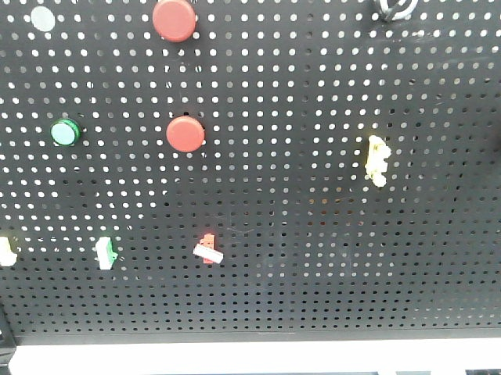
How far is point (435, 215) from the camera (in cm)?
47.6
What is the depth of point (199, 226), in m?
0.475
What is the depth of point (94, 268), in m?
0.501
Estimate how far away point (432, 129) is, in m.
0.430
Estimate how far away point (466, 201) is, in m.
0.469
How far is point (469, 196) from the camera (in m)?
0.467
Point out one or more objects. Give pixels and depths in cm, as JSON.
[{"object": "green push button", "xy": [64, 132], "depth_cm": 40.6}, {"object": "black perforated pegboard panel", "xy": [183, 170], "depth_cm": 44.0}]
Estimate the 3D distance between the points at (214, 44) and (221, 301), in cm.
33.2
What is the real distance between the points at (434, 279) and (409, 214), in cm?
11.2
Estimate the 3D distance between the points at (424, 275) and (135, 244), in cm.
38.2
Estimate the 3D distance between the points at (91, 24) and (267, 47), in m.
0.171
